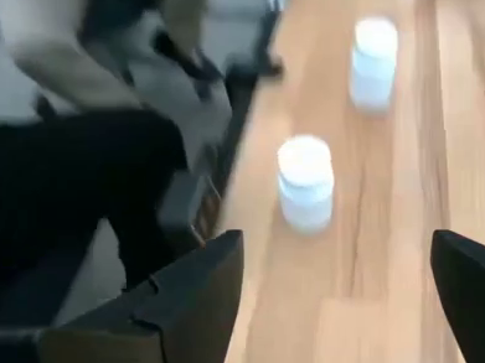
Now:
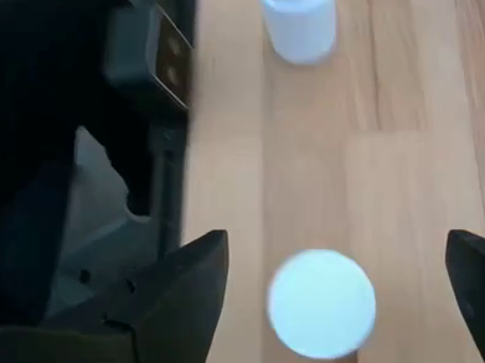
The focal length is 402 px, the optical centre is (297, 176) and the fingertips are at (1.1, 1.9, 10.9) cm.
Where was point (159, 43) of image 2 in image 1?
[201, 202]
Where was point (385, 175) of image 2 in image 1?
[347, 334]
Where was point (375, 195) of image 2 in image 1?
[337, 349]
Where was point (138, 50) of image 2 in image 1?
[184, 203]
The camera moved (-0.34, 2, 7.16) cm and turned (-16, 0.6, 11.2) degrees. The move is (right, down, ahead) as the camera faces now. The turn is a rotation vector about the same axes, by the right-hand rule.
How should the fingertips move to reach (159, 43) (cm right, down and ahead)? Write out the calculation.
Match in image 1: (201, 202)
Lens distortion: small
Corrected for the turn = (201, 202) rotated by (16, -0.6, -11.2) degrees = (191, 108)
Disparity in y = 108 - 43 = 65 px
Pixels from centre = 108 - 176 = -68 px
Depth = (focal length * move down - pixels from centre * move ahead) / disparity = (402 * 2 - (-68) * 7.16) / 65 = (804 - (-486.88)) / 65 = 1290.88 / 65 = 19.9 cm
Right of the camera = (x - centre x) * depth / focal length = (159 - 297) * 19.9 / 402 = -6.8 cm
Down from the camera = (y - centre y) * depth / focal length = (43 - 176) * 19.9 / 402 = -6.6 cm
Offset = (right, down, depth) - fingertips = (-6.8, -6.6, 19.9) - (1.1, 1.9, 10.9) = (-7.9, -8.5, 9.0) cm
Would closing now pinch that exact spot? no
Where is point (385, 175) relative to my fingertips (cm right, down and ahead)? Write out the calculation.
Match in image 1: (347, 334)
Lens distortion: small
Corrected for the turn = (347, 334) rotated by (16, -0.6, -11.2) degrees = (357, 204)
Disparity in y = 204 - 175 = 29 px
Pixels from centre = 204 - 176 = 28 px
Depth = (focal length * move down - pixels from centre * move ahead) / disparity = (402 * 2 - 28 * 7.16) / 29 = (804 - 200.48) / 29 = 603.52 / 29 = 20.8 cm
Right of the camera = (x - centre x) * depth / focal length = (385 - 297) * 20.8 / 402 = 4.6 cm
Down from the camera = (y - centre y) * depth / focal length = (175 - 176) * 20.8 / 402 = -0.1 cm
Offset = (right, down, depth) - fingertips = (4.6, -0.1, 20.8) - (1.1, 1.9, 10.9) = (3.5, -2.0, 9.9) cm
Would closing now pinch that exact spot? no
